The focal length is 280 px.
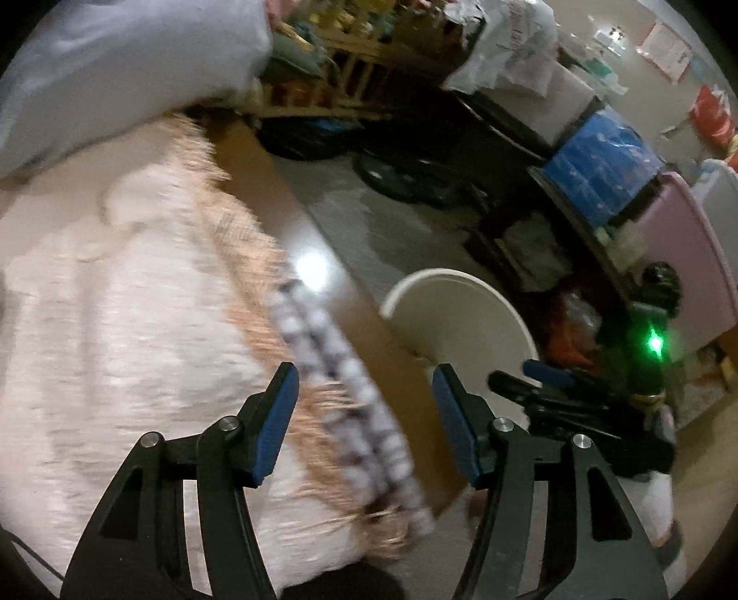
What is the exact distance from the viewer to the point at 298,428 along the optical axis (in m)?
0.144

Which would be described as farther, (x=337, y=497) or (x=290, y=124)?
(x=290, y=124)

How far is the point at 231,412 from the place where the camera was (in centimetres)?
14.0

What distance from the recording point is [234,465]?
60 mm

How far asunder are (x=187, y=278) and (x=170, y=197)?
0.083 metres

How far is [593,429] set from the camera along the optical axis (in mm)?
124

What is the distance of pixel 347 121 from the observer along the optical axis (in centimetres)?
95.9

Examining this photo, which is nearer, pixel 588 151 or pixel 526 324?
pixel 588 151

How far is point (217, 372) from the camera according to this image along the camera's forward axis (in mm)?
146

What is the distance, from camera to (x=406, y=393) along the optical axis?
0.635 feet

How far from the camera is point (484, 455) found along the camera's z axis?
6.4 cm

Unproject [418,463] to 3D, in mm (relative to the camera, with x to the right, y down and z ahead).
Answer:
(35, 108, 167)

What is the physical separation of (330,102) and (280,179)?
836 millimetres

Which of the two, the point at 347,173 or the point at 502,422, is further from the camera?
the point at 347,173

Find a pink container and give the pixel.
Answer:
(683, 259)

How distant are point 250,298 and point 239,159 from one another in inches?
7.36

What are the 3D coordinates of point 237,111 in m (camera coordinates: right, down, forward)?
(-0.185, -0.275, 0.311)

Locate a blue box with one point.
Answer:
(600, 162)

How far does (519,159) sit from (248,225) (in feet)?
3.359
